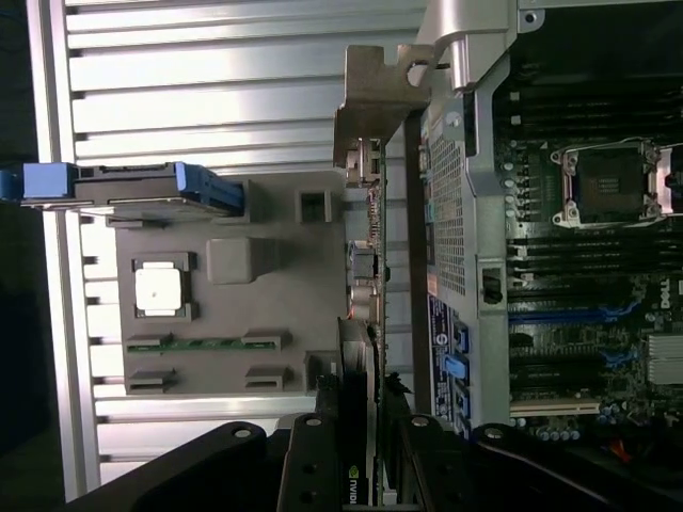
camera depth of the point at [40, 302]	1279mm
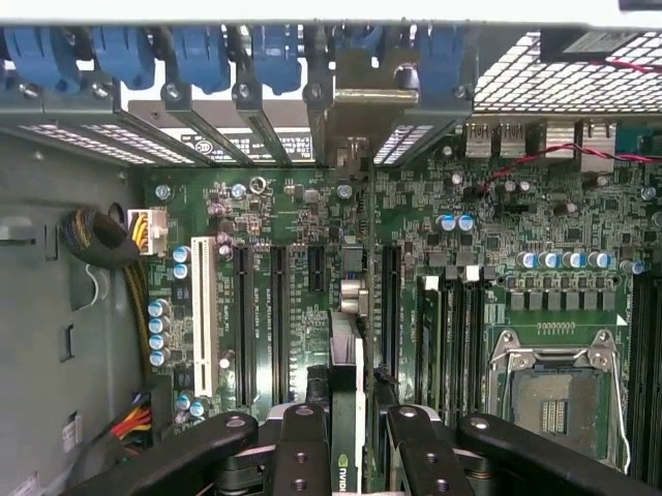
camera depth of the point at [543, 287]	228mm
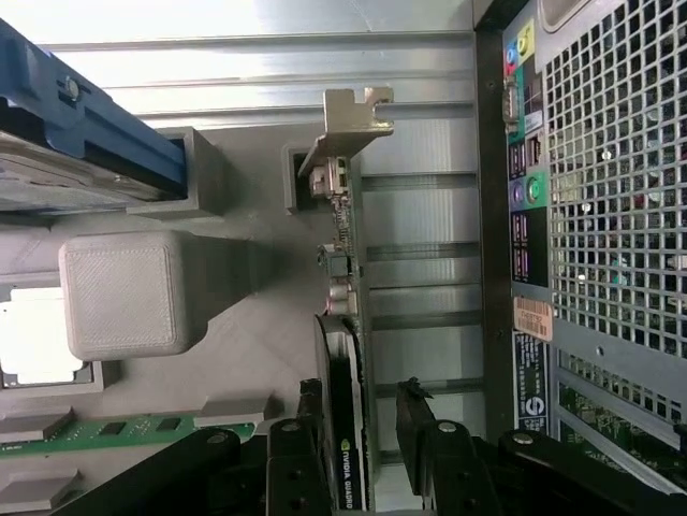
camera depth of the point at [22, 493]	214mm
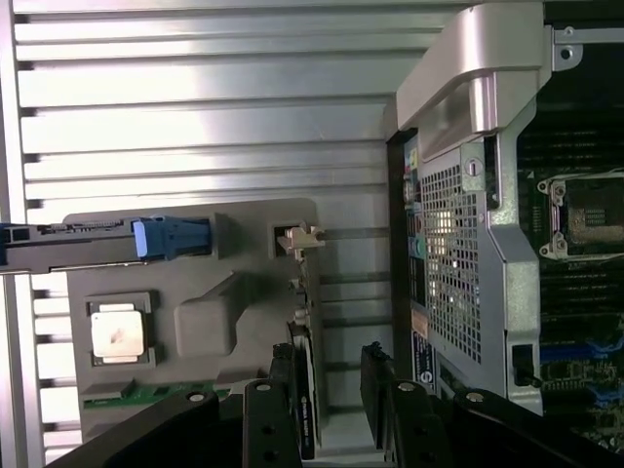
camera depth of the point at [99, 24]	332mm
